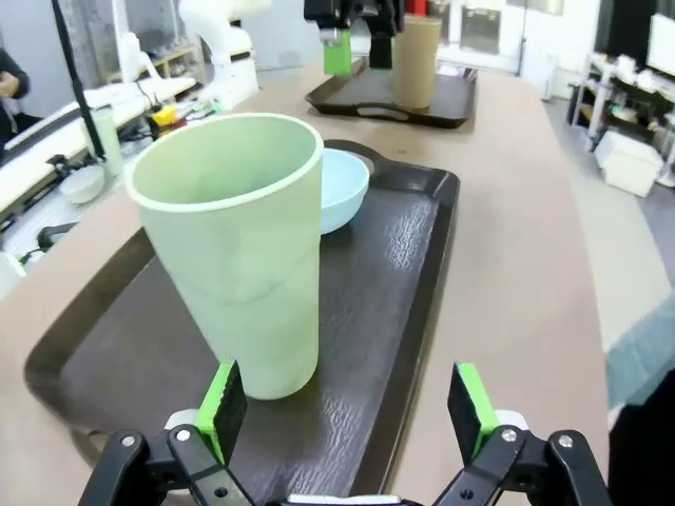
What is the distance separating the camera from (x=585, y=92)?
273.5 centimetres

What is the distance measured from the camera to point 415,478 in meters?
0.203

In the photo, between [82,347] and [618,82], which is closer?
[82,347]

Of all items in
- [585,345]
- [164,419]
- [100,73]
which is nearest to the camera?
[164,419]

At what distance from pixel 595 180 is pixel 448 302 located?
102.91 inches

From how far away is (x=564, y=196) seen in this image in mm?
428

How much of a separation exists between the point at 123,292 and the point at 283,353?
8.02 inches

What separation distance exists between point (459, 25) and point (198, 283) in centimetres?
443.0

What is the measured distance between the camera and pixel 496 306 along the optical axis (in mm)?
302

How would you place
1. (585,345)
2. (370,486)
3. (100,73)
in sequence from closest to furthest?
1. (370,486)
2. (585,345)
3. (100,73)

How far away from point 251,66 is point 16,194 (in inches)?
27.99

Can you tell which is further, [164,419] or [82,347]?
[82,347]

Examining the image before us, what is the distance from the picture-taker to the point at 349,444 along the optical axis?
0.217 meters

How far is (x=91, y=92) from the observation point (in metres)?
1.305

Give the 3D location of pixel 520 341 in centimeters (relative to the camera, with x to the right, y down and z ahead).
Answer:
(14.2, 6.1, 27.5)

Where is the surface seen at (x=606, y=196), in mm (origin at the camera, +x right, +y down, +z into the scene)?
(1754, -445, 2068)

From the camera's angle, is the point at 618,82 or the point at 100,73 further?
the point at 100,73

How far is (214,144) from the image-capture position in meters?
0.190

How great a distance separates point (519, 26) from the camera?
10.740 ft

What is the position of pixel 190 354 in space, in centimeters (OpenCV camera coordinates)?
(-11.3, 6.8, 26.8)

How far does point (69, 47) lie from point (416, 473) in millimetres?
875

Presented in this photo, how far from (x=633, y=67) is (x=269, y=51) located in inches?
155.34

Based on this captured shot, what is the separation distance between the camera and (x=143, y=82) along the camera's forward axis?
4.013ft
